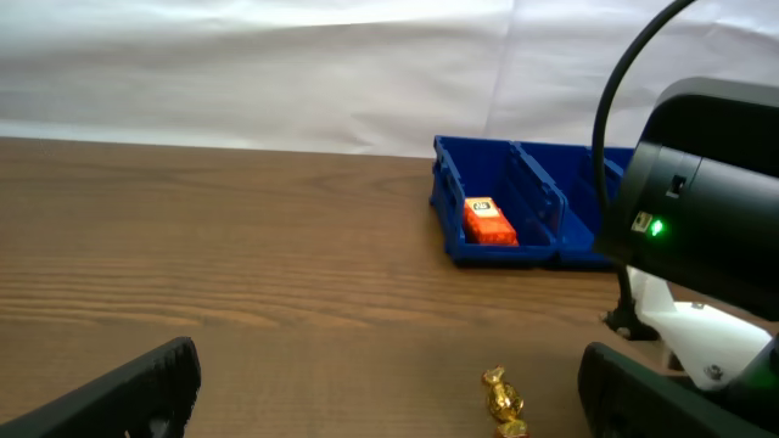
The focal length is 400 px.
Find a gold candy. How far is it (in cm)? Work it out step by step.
Pixel: (504, 402)
Edges: (488, 407), (522, 399)
Size in the image = √((522 - 488)² + (407 - 399)²) = 35 px
True size ≈ 2.4 cm
Depth = focal length · true size / size in the image = 400 · 2.4 / 35 = 27.4 cm
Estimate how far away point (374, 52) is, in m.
0.533
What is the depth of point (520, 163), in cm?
44.5
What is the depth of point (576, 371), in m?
0.300
